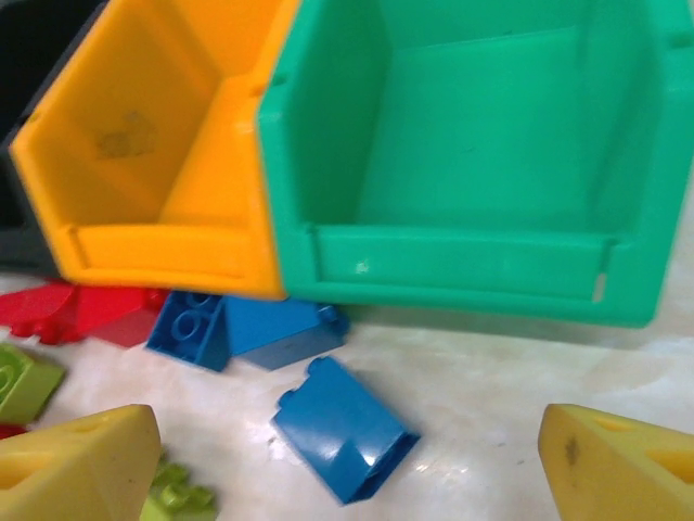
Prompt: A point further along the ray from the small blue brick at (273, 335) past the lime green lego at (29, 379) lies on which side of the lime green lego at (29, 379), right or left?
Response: Left

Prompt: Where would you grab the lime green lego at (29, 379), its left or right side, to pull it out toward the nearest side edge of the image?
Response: Left

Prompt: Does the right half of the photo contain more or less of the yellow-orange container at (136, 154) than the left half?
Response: Less

